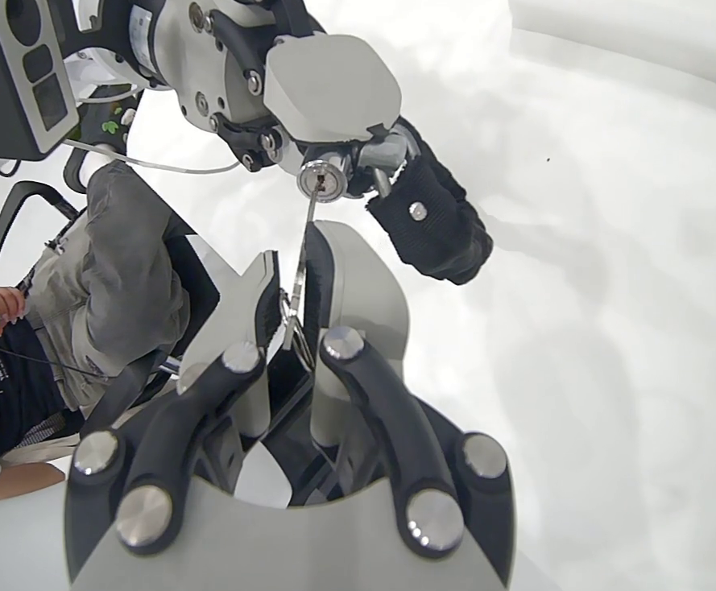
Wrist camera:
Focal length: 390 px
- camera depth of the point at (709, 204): 30.8cm
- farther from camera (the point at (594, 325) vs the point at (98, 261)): The point at (98, 261)
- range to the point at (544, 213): 35.6cm
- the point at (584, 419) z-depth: 37.1cm
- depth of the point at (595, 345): 35.8cm
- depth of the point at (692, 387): 33.3cm
